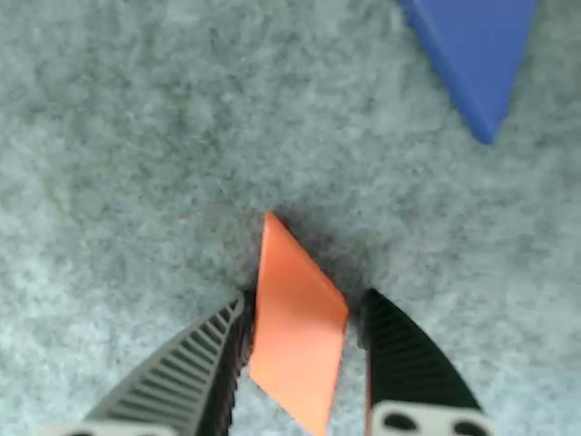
(1) Guess how far the navy triangle at (x=472, y=54) is from the lens. Answer in centimetres. No need to be exact. Digits only.
Solution: 9
(2) i need the depth for the grey carpet at (x=137, y=136)
Answer in centimetres. No need to be exact. Digits only.
Solution: 10
(3) distance from the grey carpet at (x=137, y=136) to the navy triangle at (x=472, y=54) in centimetres? No need to be exact. Digits only.
Solution: 8
